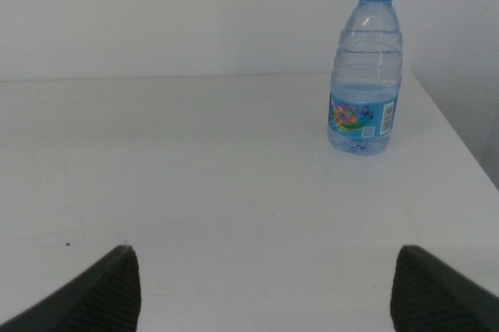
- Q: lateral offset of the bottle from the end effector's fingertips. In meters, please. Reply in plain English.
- 0.106m to the right, approximately.
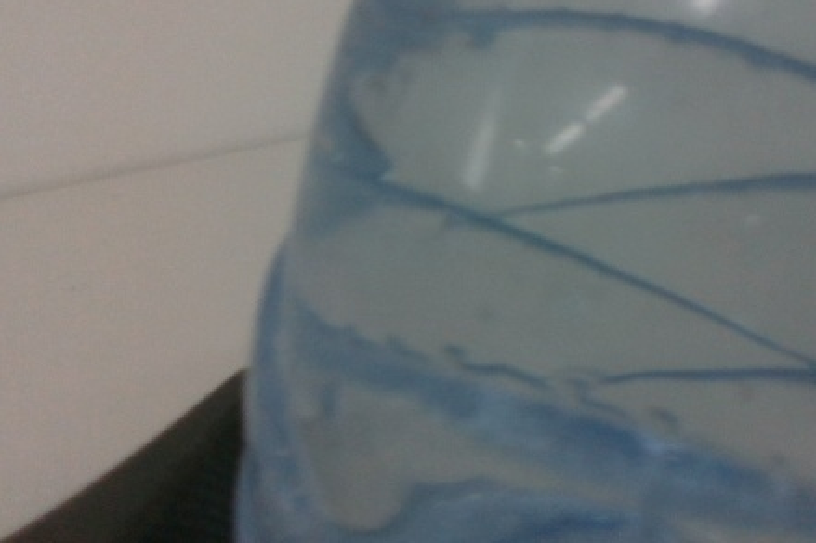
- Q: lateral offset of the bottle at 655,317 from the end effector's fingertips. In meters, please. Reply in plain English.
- 0.035m to the right, approximately.
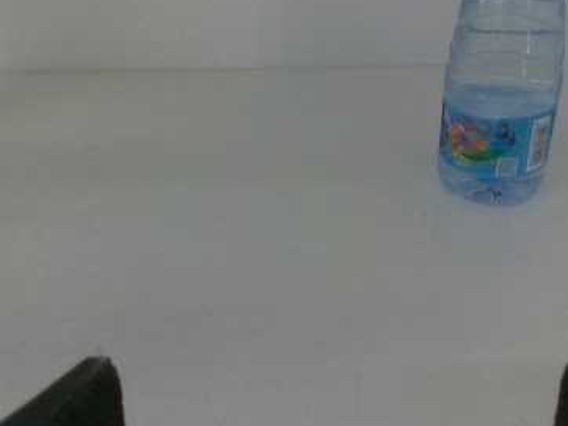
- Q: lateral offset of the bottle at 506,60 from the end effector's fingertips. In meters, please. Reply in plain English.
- 0.104m to the right, approximately.
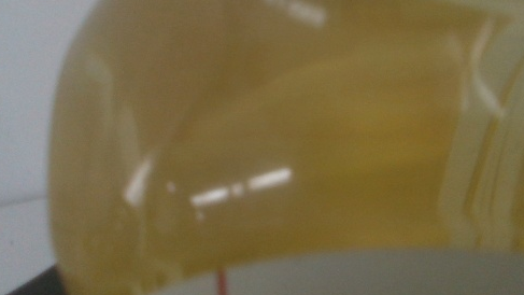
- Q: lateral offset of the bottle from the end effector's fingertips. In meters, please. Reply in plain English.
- 0.022m to the right, approximately.
